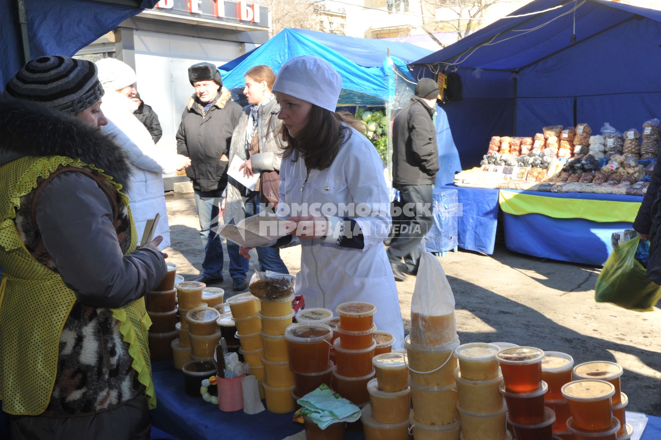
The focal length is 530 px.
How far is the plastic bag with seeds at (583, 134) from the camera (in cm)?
698.8
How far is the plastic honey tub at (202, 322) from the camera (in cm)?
187.9
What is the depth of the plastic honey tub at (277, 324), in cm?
164.9
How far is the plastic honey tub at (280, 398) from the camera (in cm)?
163.4
